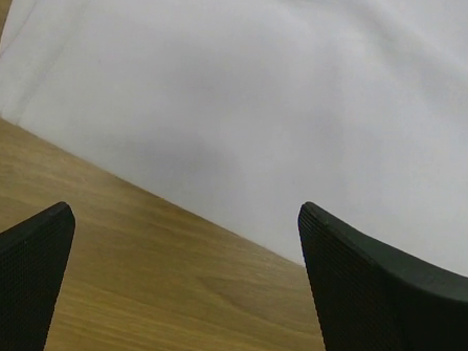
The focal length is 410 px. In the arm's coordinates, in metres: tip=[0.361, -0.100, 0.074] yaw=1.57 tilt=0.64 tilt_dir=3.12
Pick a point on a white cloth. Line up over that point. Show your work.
White cloth: at (254, 61)
Where the gripper would land: (186, 170)
Gap right in the image ≈ 0.033 m
Gap up in the image ≈ 0.054 m
Image right, in the arm's axes = (cos(yaw), sin(yaw)) = (cos(1.57), sin(1.57)) = (0.001, 1.000)
Image up, in the arm's axes = (-sin(yaw), cos(yaw)) = (-1.000, 0.001)
Move = gap right * image right + gap up * image up = 0.033 * (0.001, 1.000) + 0.054 * (-1.000, 0.001) = (-0.054, 0.033) m
Goal = tip + move = (0.361, -0.100) + (-0.054, 0.033) = (0.307, -0.067) m
Length of the move = sqrt((-0.054)^2 + 0.033^2) = 0.063 m
Lined up to begin with (within 0.02 m)? 0.063 >= 0.02, so no
